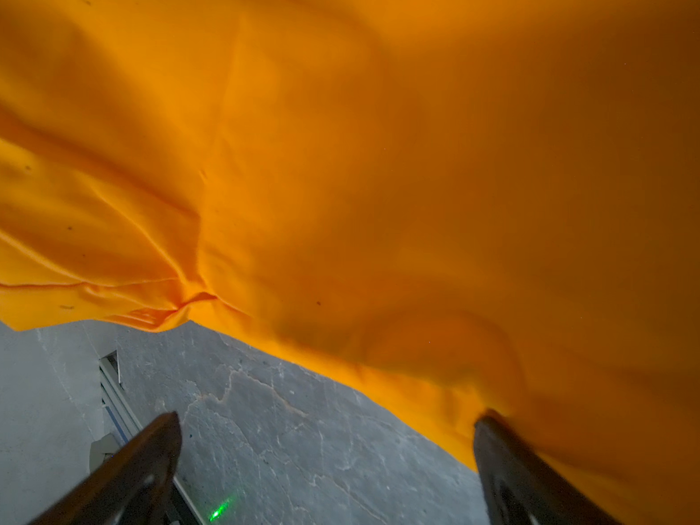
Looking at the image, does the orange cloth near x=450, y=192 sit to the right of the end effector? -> yes
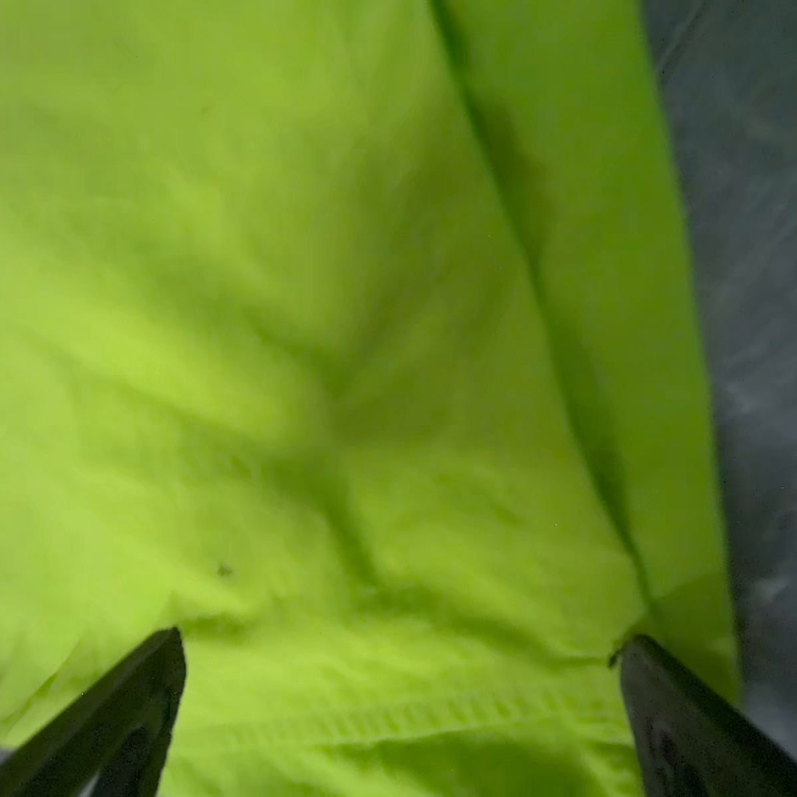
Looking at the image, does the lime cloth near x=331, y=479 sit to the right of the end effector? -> no
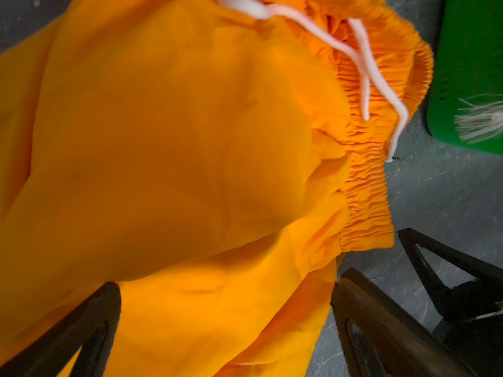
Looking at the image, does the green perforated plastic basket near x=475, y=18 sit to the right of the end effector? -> yes
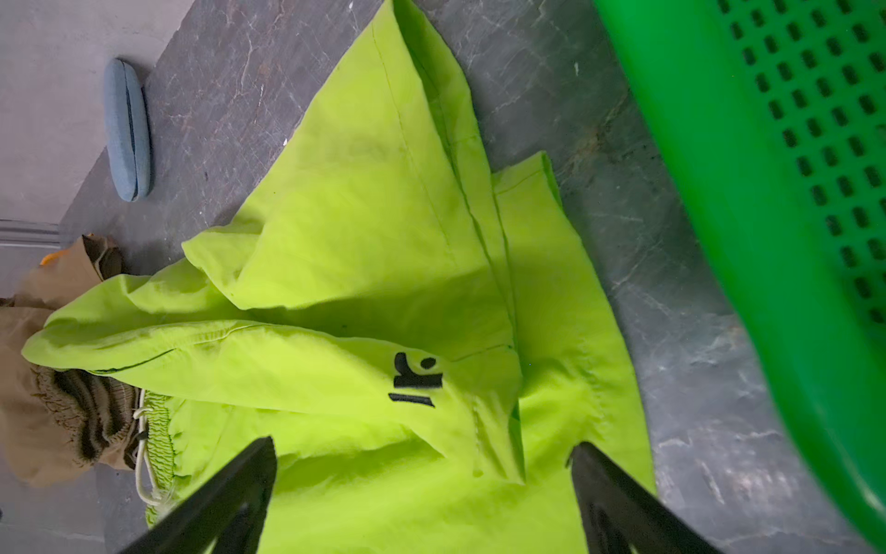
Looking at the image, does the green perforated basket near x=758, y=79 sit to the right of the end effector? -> yes
